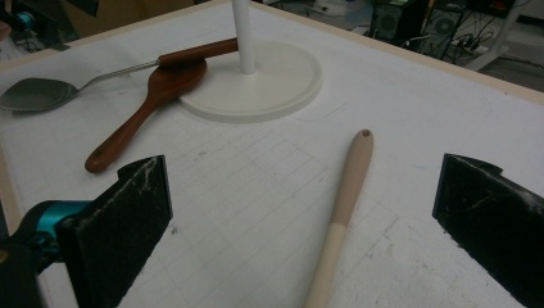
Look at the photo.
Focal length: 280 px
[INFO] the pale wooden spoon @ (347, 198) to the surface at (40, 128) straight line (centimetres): 37.4
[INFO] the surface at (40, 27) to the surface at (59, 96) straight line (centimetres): 12.9
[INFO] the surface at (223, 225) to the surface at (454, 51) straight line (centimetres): 192.2
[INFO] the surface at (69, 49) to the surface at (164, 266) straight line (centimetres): 50.7
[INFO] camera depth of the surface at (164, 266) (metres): 0.212
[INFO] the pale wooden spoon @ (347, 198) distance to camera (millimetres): 230
